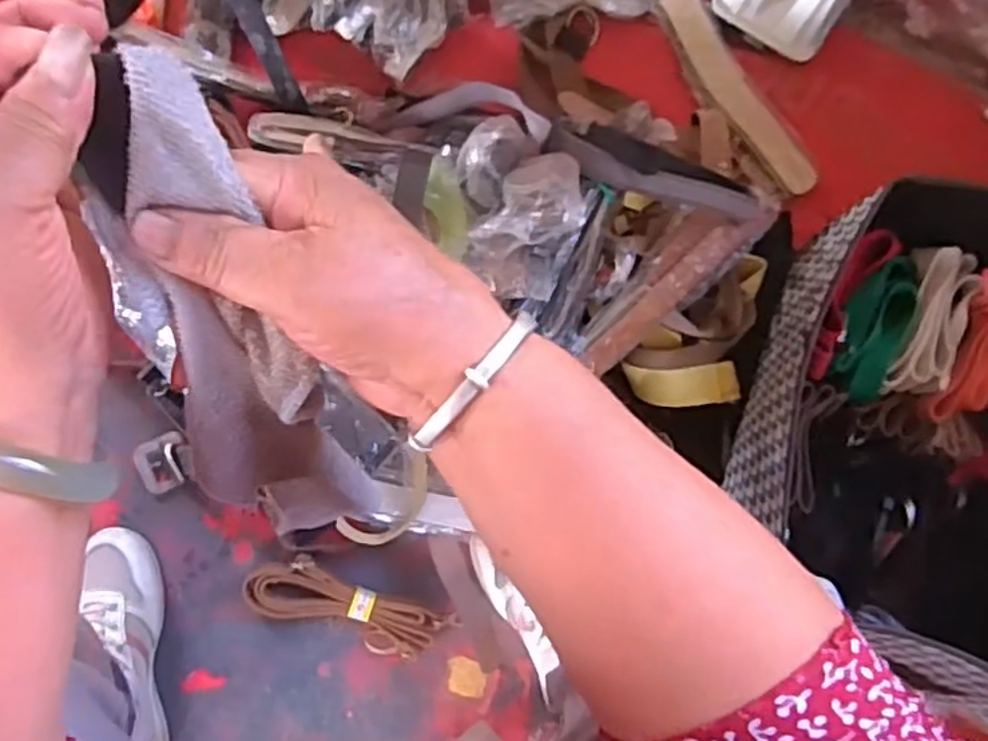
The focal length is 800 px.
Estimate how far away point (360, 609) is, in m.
0.776
